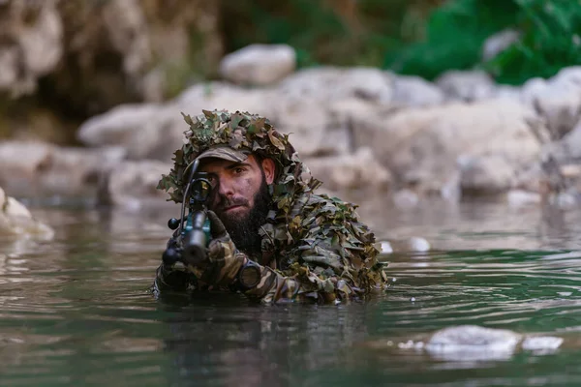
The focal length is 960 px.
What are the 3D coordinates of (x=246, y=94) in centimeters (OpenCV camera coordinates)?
(-98, -220, 2117)

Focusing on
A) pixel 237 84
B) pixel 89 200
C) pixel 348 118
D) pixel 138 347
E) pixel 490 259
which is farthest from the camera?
pixel 237 84

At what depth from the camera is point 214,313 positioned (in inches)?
186

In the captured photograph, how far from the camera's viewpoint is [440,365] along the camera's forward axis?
3.53 m

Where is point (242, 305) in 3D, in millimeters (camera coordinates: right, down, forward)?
(-249, 580, 4957)

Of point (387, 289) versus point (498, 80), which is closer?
point (387, 289)

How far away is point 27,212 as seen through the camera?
10133 mm

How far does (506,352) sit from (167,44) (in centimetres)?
2398

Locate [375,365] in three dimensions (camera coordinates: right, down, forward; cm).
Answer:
(32, 64, 356)

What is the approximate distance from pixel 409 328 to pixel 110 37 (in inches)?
857

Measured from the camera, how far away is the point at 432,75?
74.6 ft

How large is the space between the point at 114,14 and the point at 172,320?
2070 cm

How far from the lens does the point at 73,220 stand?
12.2m

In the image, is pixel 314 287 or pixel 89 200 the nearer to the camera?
pixel 314 287

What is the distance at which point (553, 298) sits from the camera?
5164 millimetres

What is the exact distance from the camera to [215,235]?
4.48 m

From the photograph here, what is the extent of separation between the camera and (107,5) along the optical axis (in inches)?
941

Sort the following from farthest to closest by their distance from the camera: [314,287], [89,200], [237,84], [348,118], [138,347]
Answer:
1. [237,84]
2. [348,118]
3. [89,200]
4. [314,287]
5. [138,347]

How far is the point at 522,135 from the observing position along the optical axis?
17.1m

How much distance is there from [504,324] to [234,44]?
83.4 ft

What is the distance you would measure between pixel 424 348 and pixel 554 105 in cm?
1391

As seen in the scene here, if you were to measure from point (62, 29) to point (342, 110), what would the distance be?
27.0 ft
